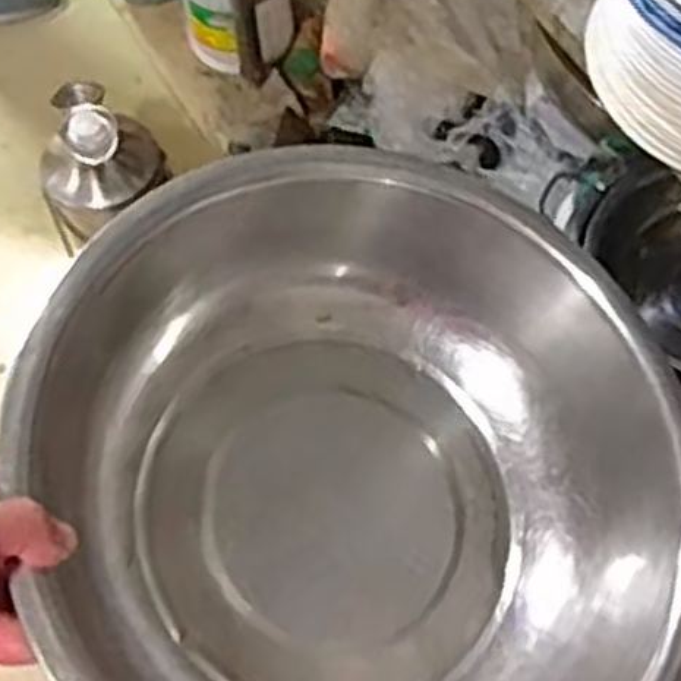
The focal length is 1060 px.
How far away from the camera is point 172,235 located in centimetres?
58.6

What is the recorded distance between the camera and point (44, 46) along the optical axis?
6.534 feet

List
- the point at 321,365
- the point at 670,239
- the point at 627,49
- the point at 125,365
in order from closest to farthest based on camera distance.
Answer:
the point at 125,365
the point at 321,365
the point at 627,49
the point at 670,239

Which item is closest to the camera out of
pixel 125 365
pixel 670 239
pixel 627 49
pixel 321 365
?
pixel 125 365

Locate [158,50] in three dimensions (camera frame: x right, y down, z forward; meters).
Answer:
(-0.342, -0.548, 1.980)

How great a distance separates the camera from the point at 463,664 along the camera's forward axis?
2.047ft

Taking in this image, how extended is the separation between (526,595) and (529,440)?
0.318 ft

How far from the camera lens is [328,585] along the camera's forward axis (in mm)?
629

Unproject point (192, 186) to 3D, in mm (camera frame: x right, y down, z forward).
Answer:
(-81, -86, 588)

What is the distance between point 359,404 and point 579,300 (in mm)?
146

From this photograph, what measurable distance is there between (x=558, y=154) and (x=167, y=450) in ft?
3.003

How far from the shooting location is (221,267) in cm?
61.1

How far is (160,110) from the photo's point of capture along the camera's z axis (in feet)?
6.325

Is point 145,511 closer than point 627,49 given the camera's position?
Yes

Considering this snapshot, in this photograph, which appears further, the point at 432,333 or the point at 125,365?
the point at 432,333

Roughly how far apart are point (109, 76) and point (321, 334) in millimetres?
1420

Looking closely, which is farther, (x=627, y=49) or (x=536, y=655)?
(x=627, y=49)

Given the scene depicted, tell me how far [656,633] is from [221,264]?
308 millimetres

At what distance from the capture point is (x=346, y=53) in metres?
1.571

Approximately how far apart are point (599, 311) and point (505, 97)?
85.6 cm

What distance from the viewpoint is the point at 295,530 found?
631 mm

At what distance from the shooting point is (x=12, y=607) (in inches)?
18.94

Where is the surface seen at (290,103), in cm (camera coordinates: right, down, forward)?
(-8.7, -42.0, 184.5)
